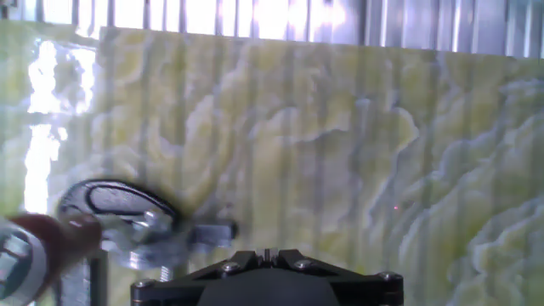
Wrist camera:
What's the distance from my viewpoint to the surface at [19, 218]?

approximately 17.9 cm

In this picture, how far from the camera is the surface at [258, 154]?

approximately 43.3 cm

What's the camera depth reading for the surface at [455, 24]?

approximately 42.7 cm

